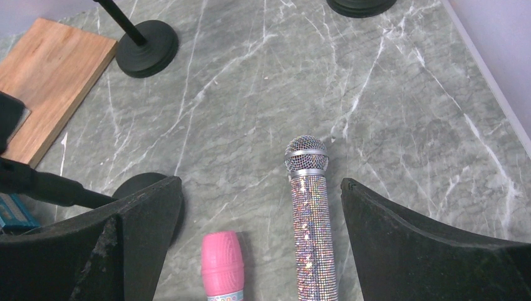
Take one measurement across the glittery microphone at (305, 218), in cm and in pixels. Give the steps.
True size ≈ 3.7 cm
Edges: (293, 220), (329, 217)
Size in the image = sqrt((329 - 293)^2 + (220 - 217)^2) = 36 px
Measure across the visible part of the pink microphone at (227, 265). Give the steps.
True size ≈ 4.2 cm
Edges: (201, 265), (243, 265)
Size in the image = 243 - 201 = 42 px
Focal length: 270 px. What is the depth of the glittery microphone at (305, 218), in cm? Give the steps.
Depth = focal length * true size / size in the image = 270 * 3.7 / 36 = 27.8 cm
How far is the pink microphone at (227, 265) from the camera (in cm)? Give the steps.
Depth = focal length * true size / size in the image = 270 * 4.2 / 42 = 27.0 cm
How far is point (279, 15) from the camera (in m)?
0.432
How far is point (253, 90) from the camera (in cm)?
39.0
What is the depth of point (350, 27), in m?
0.396
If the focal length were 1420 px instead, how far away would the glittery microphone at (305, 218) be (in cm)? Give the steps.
Depth = focal length * true size / size in the image = 1420 * 3.7 / 36 = 145.9 cm
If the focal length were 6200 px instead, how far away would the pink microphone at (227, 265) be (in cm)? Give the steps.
Depth = focal length * true size / size in the image = 6200 * 4.2 / 42 = 620.0 cm
